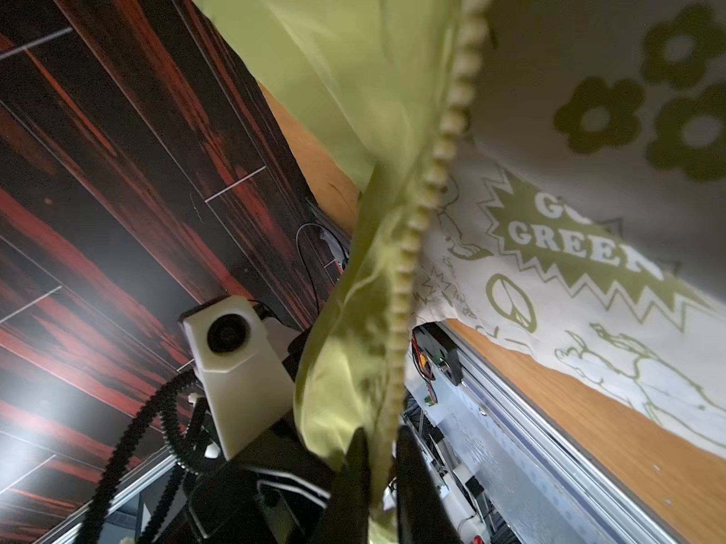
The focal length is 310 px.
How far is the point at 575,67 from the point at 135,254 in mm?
595

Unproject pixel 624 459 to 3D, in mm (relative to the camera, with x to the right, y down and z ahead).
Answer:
(130, 87, 144)

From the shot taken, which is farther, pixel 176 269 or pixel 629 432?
pixel 176 269

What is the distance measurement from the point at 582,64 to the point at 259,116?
51.5 centimetres

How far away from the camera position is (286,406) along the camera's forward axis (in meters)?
0.175

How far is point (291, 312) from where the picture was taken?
2.249 feet

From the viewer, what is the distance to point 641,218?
0.218ft

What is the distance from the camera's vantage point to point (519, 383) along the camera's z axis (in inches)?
8.03

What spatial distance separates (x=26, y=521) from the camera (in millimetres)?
608

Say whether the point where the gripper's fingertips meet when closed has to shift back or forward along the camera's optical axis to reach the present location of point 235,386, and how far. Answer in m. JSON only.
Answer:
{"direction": "forward", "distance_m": 0.075}

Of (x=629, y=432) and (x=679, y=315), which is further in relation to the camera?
(x=629, y=432)

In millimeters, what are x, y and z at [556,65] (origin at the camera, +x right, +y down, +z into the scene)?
(50, -50, 75)

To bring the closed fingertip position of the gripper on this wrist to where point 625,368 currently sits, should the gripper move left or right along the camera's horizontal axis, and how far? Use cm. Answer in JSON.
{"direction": "right", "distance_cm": 9.4}

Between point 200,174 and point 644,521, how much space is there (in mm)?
595

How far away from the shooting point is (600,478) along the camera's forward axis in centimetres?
17.0

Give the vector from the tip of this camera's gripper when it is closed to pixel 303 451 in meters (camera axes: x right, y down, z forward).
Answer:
(-0.030, 0.023, 0.039)

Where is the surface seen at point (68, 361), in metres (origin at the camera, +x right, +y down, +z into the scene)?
(-0.477, 0.137, 0.522)

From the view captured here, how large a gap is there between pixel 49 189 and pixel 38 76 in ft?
0.416

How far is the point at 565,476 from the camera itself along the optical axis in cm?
21.3

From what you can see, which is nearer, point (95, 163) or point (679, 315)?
point (679, 315)

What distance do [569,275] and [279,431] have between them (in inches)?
5.92

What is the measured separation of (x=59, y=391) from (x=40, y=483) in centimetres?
19.9

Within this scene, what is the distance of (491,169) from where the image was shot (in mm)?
118

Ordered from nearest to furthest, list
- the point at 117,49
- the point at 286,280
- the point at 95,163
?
1. the point at 117,49
2. the point at 95,163
3. the point at 286,280

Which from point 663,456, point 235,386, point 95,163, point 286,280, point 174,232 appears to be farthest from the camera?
point 286,280

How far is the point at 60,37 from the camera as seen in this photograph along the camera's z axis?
0.375m

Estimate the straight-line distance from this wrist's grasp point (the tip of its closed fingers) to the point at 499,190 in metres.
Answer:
0.099
